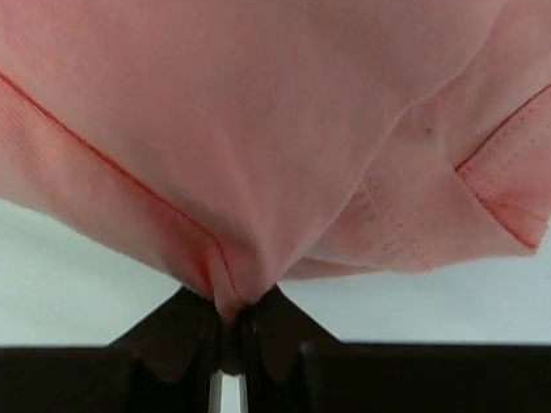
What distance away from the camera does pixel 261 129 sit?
0.371 ft

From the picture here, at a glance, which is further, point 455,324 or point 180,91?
point 455,324

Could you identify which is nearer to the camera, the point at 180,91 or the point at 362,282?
the point at 180,91

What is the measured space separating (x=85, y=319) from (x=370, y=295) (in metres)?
0.091

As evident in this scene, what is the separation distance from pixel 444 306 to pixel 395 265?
0.048m

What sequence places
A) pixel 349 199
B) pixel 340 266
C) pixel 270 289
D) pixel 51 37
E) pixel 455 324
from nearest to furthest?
pixel 51 37 → pixel 270 289 → pixel 349 199 → pixel 340 266 → pixel 455 324

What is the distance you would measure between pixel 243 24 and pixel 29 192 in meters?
0.056

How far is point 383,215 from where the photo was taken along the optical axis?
13.8 centimetres

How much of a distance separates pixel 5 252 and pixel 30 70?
5.7cm

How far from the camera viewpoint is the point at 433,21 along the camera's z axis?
0.346 feet

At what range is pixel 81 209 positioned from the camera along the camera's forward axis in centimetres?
10.7

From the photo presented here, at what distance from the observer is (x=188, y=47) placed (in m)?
0.098

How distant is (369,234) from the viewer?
14.2 cm

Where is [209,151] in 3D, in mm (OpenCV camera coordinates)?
(-14, -12, 110)

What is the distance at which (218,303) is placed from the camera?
0.101m

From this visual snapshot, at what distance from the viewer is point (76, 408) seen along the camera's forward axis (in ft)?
0.101

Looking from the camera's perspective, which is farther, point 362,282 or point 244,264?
point 362,282

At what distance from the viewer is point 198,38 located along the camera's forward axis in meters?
0.098

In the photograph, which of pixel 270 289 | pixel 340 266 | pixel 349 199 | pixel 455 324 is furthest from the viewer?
pixel 455 324

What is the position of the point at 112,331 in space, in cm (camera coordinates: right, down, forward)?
(-5.2, 4.0, 16.3)

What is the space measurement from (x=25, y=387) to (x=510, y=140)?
0.408 feet

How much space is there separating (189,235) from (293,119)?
0.035 meters

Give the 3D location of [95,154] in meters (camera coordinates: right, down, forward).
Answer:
(-0.038, -0.011, 0.105)
